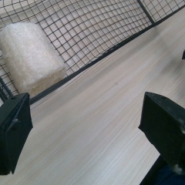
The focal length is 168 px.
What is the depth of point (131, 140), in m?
0.285
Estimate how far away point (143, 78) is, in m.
0.330
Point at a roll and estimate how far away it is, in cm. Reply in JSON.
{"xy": [31, 63], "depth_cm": 18.1}
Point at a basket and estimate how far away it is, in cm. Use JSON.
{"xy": [107, 35], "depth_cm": 31.9}
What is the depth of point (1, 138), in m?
0.066
